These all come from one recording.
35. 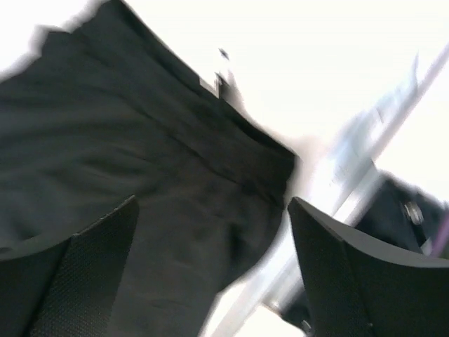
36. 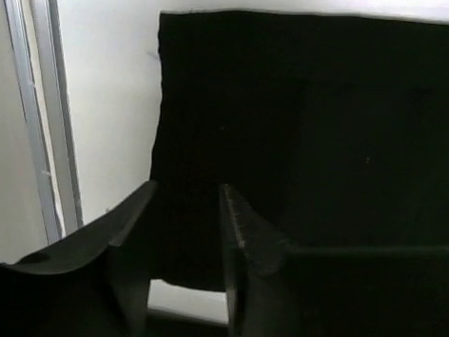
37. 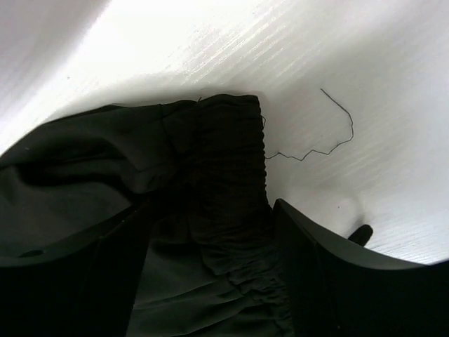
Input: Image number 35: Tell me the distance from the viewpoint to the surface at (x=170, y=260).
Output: around 32.9 centimeters
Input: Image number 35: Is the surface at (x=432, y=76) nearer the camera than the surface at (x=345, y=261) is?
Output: no
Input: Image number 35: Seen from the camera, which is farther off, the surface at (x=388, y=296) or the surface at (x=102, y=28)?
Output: the surface at (x=102, y=28)
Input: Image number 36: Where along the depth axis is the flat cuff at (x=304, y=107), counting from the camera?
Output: around 18.2 centimeters
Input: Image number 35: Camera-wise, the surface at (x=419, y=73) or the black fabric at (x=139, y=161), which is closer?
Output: the surface at (x=419, y=73)
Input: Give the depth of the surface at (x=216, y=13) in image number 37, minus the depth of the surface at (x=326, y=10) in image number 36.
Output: -4.6 centimeters
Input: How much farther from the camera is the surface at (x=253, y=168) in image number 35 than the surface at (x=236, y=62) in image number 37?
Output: 14.8 centimeters
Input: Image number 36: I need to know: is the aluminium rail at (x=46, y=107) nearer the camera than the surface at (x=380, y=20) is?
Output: no
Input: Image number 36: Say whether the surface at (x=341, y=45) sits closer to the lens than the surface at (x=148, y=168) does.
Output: yes
